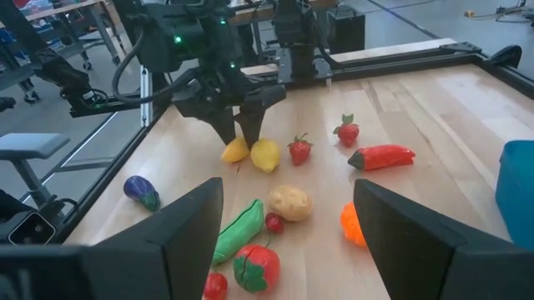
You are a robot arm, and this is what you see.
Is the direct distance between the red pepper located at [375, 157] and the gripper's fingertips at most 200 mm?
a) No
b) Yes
a
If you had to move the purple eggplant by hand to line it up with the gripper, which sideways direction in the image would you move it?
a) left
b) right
b
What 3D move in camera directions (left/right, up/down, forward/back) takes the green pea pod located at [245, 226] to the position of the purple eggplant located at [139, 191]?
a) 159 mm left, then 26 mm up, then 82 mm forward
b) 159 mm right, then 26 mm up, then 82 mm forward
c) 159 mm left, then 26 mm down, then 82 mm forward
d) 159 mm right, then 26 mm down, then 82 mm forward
a
